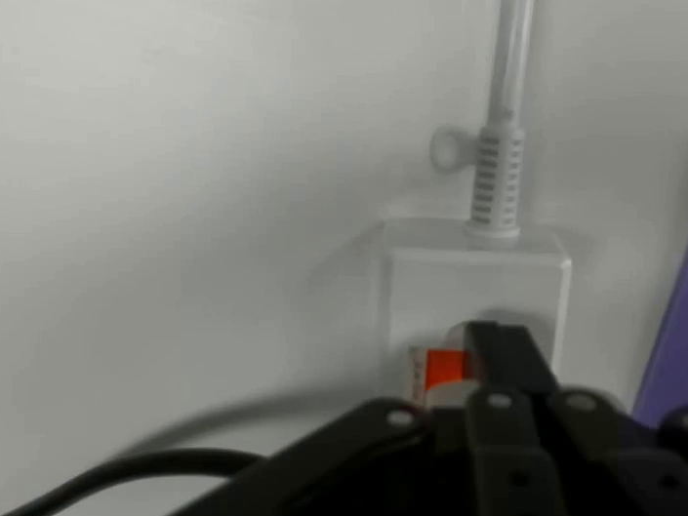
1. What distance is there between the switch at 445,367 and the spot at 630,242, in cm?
8 cm.
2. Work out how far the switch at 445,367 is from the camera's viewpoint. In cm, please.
19 cm.
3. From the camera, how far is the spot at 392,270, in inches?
7 in.
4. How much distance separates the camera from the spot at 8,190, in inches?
9 in.
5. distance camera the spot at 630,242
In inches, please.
9 in.
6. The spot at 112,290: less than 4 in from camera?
No.
